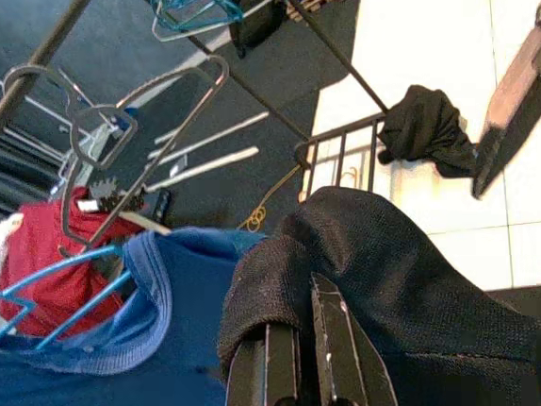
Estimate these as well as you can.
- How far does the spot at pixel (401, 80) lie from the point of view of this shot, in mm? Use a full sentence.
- Relative to the camera, the spot at pixel (401, 80) sits at a depth of 1234mm.
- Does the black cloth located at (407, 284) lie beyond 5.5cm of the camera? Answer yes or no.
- Yes.
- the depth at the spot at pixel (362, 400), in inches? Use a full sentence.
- Looking through the camera, the spot at pixel (362, 400) is about 2.5in away.
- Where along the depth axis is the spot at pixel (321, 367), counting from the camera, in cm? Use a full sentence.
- Seen from the camera, the spot at pixel (321, 367) lies at a depth of 6.8cm.
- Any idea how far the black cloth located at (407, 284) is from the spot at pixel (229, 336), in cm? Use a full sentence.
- The spot at pixel (229, 336) lies at a distance from the black cloth located at (407, 284) of about 6.5cm.
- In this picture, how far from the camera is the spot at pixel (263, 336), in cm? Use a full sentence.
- In camera coordinates, the spot at pixel (263, 336) has a depth of 7.7cm.
